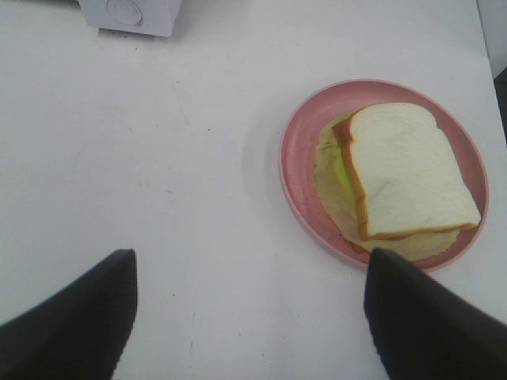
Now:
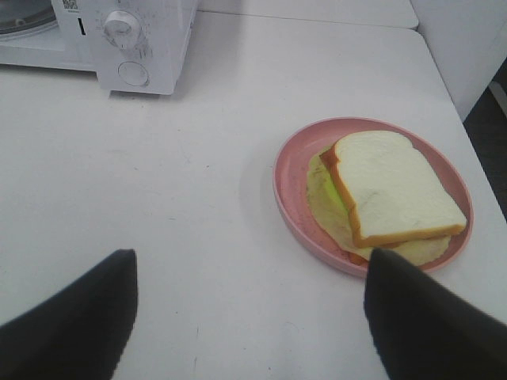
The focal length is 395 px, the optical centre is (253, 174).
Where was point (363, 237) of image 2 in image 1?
[369, 234]
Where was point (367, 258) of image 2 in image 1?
[370, 251]
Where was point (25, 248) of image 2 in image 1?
[15, 219]
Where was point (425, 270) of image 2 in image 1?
[427, 269]
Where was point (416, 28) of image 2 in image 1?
out of view
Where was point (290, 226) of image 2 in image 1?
[293, 209]
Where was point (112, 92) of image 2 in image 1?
[100, 29]
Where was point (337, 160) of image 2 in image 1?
[351, 140]
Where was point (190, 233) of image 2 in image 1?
[188, 209]
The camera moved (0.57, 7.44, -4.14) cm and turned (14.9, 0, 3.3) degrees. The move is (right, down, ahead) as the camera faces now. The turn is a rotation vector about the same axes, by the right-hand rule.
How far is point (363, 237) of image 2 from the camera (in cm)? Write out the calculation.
Same point in image 1: (369, 234)
Lens distortion: small
Corrected for the turn = (369, 234) rotated by (-14.9, 0, -3.3) degrees = (384, 338)
Parallax in y = 338 - 237 = 101 px
Pixels from centre = 338 - 174 = 164 px
Depth = (focal length · move down - pixels from centre · move ahead) / parallax = (395 · 7.44 - 164 · (-4.14)) / 101 = (2938.8 - (-678.96)) / 101 = 3617.76 / 101 = 35.8 cm
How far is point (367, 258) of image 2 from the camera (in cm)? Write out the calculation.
Same point in image 1: (370, 251)
Lens distortion: small
Corrected for the turn = (370, 251) rotated by (-14.9, 0, -3.3) degrees = (388, 358)
Parallax in y = 358 - 258 = 100 px
Pixels from centre = 358 - 174 = 184 px
Depth = (focal length · move down - pixels from centre · move ahead) / parallax = (395 · 7.44 - 184 · (-4.14)) / 100 = (2938.8 - (-761.76)) / 100 = 3700.56 / 100 = 37.0 cm
